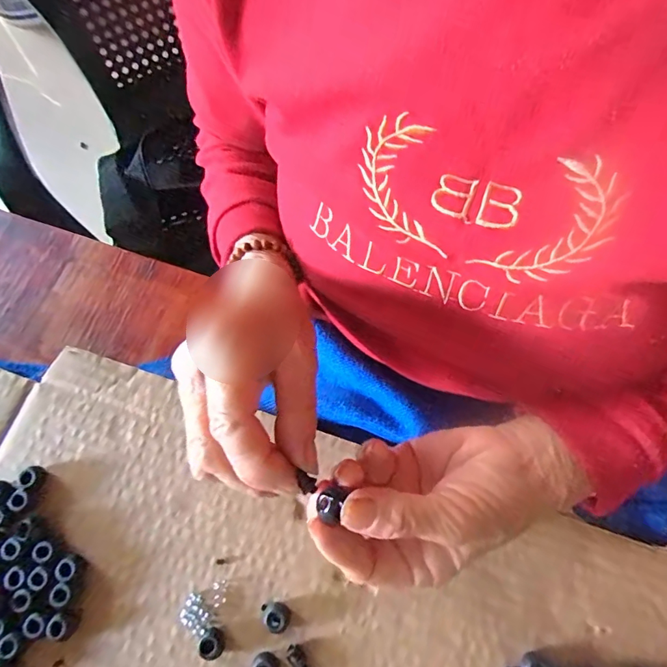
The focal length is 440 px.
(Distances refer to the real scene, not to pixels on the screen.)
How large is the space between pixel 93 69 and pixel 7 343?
472 millimetres

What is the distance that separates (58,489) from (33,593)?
0.058 meters

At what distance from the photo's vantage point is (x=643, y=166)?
14.9cm

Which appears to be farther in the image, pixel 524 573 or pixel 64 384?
pixel 64 384

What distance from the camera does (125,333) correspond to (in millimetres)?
350

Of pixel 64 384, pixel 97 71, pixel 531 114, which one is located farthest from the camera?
pixel 97 71

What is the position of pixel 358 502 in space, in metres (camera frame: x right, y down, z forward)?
(0.011, 0.076, 0.199)

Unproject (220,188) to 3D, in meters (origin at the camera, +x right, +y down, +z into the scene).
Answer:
(-0.080, -0.102, 0.314)

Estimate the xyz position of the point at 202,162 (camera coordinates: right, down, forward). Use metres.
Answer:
(-0.101, -0.132, 0.342)

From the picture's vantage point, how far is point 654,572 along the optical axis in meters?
0.267

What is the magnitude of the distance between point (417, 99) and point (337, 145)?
0.049 metres

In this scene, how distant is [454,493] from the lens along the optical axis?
0.692ft

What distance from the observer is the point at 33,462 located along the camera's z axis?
0.296 m

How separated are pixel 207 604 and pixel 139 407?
5.20 inches

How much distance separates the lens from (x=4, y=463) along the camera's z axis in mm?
295

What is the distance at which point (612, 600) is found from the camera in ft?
0.862

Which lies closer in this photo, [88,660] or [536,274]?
[536,274]

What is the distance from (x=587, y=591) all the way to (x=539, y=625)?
0.035 meters

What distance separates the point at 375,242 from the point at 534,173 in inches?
3.14

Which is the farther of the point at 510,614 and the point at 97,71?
the point at 97,71

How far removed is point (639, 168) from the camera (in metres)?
0.150

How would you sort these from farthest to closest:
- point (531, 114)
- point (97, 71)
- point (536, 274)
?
1. point (97, 71)
2. point (536, 274)
3. point (531, 114)

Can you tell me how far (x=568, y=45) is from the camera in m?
0.131
